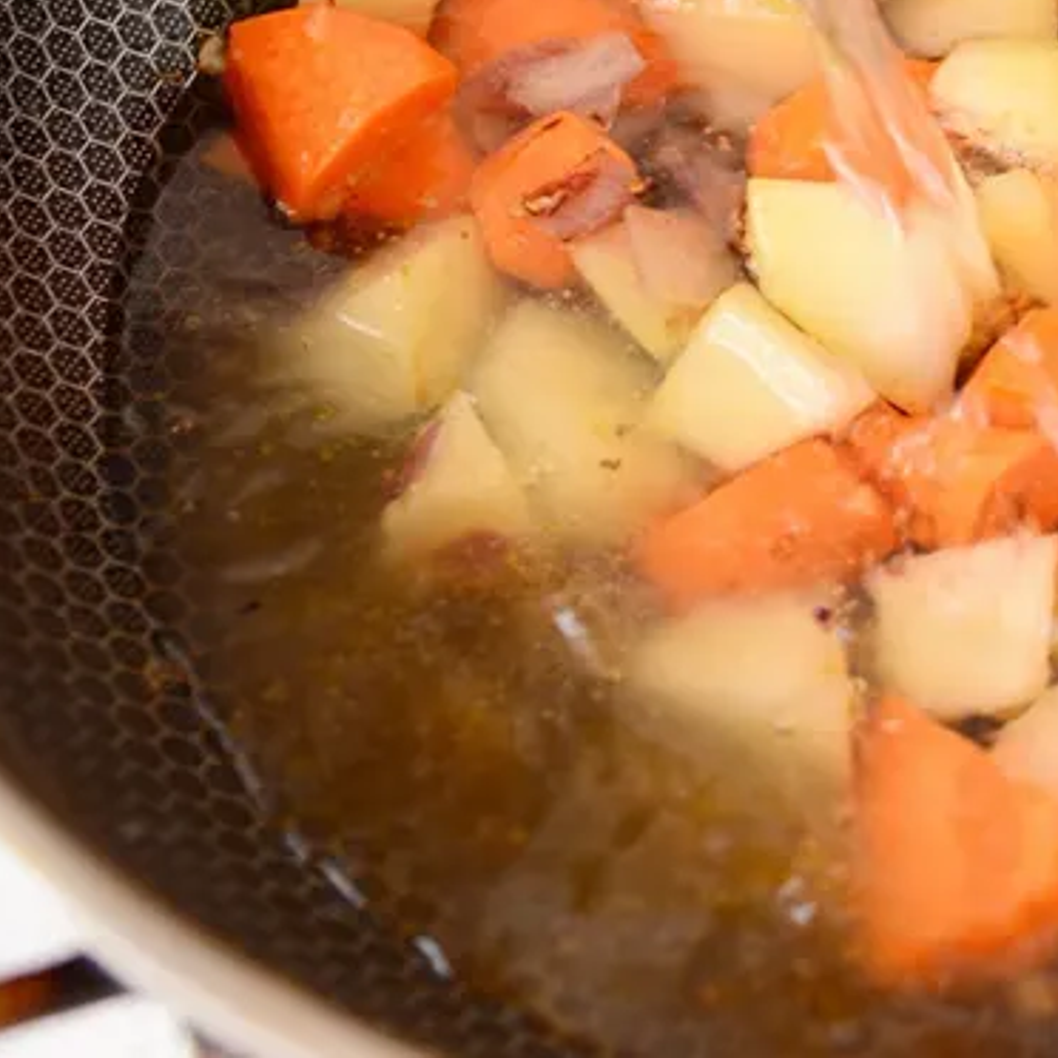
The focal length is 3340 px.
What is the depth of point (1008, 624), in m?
0.367
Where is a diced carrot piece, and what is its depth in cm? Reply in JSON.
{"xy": [962, 857], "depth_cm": 35.0}
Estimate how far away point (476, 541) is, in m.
0.378
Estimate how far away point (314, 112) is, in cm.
40.0
